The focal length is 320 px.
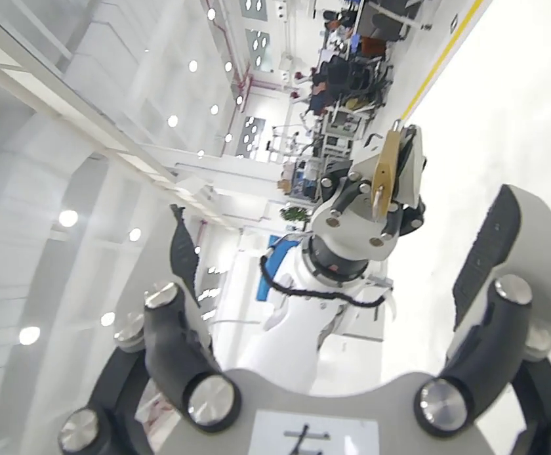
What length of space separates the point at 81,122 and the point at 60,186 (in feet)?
2.46

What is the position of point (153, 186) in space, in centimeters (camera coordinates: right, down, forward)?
(-206.8, -73.9, 552.4)

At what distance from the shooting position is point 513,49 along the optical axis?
285mm

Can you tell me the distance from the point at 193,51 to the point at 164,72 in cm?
103.8

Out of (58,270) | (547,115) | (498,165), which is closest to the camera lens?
(547,115)

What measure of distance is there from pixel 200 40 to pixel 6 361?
216.24 inches

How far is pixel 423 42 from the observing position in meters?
2.96

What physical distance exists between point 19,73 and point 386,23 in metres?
4.13

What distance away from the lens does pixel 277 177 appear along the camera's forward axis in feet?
19.56

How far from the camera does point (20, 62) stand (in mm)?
2533

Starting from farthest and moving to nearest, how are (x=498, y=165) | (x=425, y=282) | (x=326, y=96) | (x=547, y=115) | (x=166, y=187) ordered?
(x=166, y=187) > (x=326, y=96) > (x=425, y=282) > (x=498, y=165) > (x=547, y=115)

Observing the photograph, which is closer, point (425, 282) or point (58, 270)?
point (425, 282)

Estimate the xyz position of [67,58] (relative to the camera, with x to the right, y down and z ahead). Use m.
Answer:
(-2.300, -1.856, 3.378)

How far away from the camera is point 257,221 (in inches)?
281.34

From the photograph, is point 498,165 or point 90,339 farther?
point 90,339

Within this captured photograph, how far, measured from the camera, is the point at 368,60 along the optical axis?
4.79 meters

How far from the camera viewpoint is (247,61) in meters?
6.76

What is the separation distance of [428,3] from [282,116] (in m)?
4.20

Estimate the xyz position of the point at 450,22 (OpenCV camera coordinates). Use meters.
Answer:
(1.455, -1.702, 2.250)

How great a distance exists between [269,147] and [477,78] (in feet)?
21.29

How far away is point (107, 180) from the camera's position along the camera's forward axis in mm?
4406

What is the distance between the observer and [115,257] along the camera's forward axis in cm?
488.0
